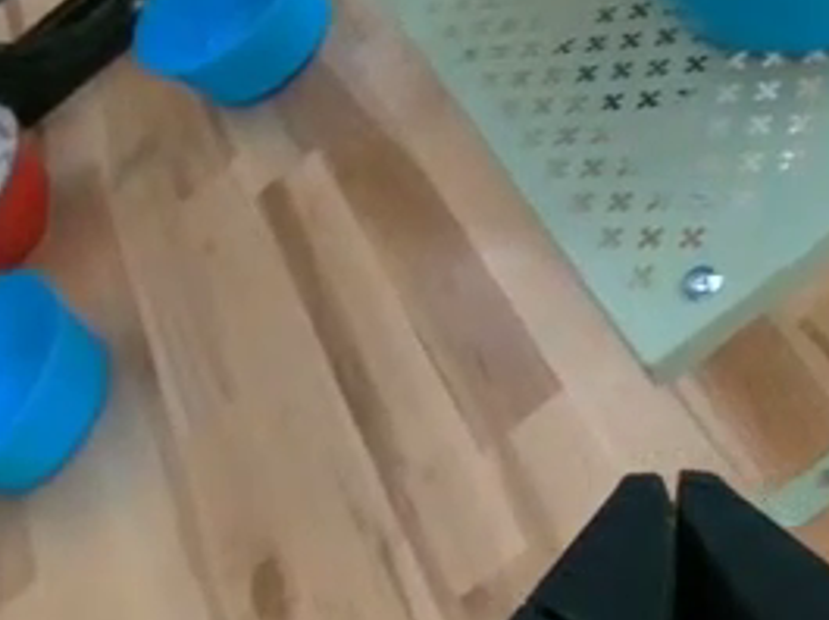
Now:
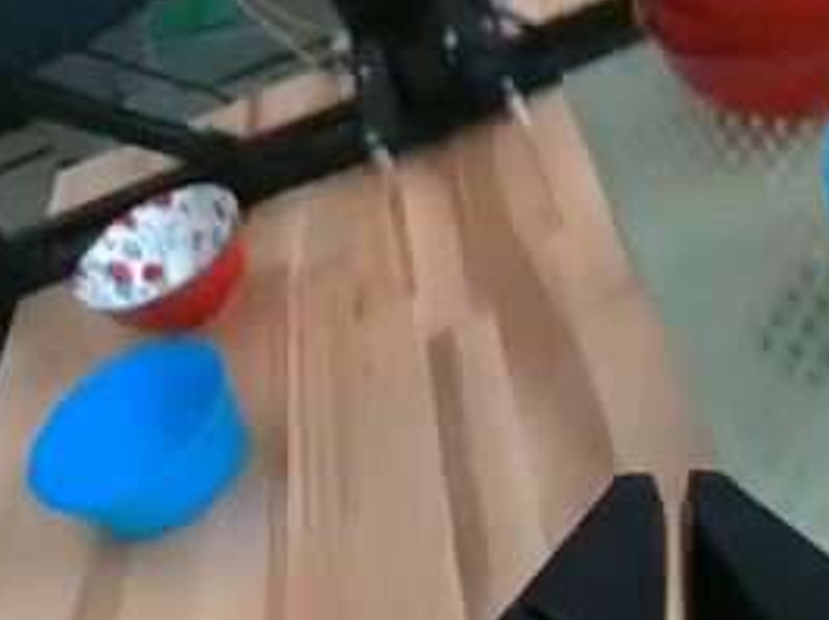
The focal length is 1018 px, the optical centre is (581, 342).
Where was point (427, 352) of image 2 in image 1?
[261, 208]
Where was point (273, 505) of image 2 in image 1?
[152, 412]
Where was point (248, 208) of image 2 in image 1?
[37, 118]
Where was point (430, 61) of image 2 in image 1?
out of view
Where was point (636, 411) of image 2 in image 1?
[485, 202]
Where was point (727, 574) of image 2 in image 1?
on the gripper
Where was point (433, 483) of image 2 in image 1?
[303, 339]
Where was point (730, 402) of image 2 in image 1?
[533, 149]
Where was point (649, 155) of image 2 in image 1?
out of view
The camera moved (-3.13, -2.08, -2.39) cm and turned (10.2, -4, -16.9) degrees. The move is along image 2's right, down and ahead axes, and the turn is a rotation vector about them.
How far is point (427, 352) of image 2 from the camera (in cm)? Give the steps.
Same point in image 1: (261, 208)
Lens distortion: small
Corrected for the turn = (261, 208) rotated by (-10.2, 4, 16.9) degrees = (365, 314)
Disparity in x = 365 - 427 = -62 px
Pixels from centre = 365 - 581 = -216 px
Depth = (focal length * move right - pixels from centre * move ahead) / disparity = (1018 * (-3.13) - (-216) * (-2.39)) / (-62) = (-3186.34 - 516.24) / (-62) = -3702.58 / (-62) = 59.7 cm
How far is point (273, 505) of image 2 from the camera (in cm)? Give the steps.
Same point in image 1: (152, 412)
Lens distortion: small
Corrected for the turn = (152, 412) rotated by (-10.2, 4, 16.9) degrees = (198, 473)
Disparity in x = 198 - 273 = -75 px
Pixels from centre = 198 - 581 = -383 px
Depth = (focal length * move right - pixels from centre * move ahead) / disparity = (1018 * (-3.13) - (-383) * (-2.39)) / (-75) = (-3186.34 - 915.37) / (-75) = -4101.71 / (-75) = 54.7 cm
